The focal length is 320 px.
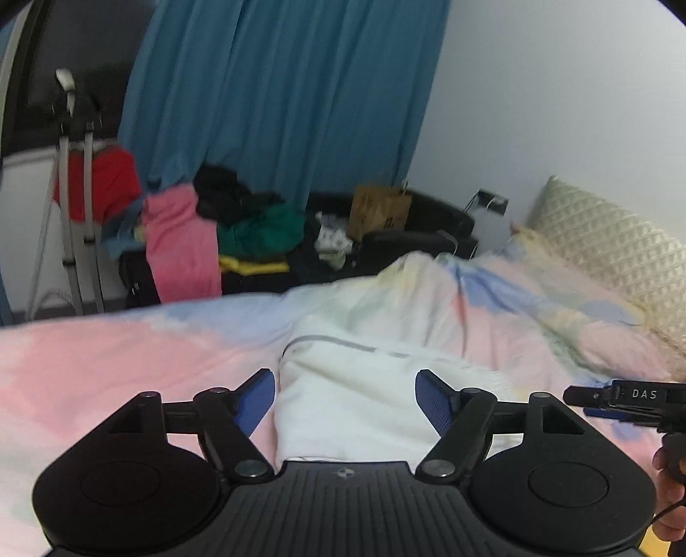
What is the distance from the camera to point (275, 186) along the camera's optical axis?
5.004ft

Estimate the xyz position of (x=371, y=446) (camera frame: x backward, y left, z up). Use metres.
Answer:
(-0.378, -0.034, -0.193)

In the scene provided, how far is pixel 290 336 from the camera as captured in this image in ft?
1.737

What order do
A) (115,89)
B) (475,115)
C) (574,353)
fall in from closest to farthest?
(574,353)
(115,89)
(475,115)

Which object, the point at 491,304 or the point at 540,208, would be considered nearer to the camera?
the point at 491,304

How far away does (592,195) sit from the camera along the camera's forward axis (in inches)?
41.50

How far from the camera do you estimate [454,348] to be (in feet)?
2.079

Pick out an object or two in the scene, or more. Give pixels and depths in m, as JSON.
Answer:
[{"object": "bedspread", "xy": [107, 364], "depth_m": 0.362}, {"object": "blue curtain", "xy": [279, 94], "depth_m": 1.301}, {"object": "red cloth", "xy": [109, 184], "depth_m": 0.892}, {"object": "metal stand", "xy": [88, 193], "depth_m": 0.848}, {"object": "quilted cream headboard", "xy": [600, 240], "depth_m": 1.044}]

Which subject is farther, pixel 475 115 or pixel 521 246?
pixel 475 115

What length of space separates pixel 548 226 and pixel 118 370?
1602 mm

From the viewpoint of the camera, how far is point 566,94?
3.425 ft

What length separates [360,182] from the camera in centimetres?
175.1

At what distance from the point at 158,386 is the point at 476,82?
1.999 meters

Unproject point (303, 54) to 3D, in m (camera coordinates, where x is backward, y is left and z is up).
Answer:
(-1.203, 0.201, 1.183)

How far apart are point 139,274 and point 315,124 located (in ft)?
3.604

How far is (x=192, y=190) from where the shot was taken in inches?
47.84

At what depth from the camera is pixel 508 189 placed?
4.655 feet

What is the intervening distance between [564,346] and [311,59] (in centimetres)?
162.2
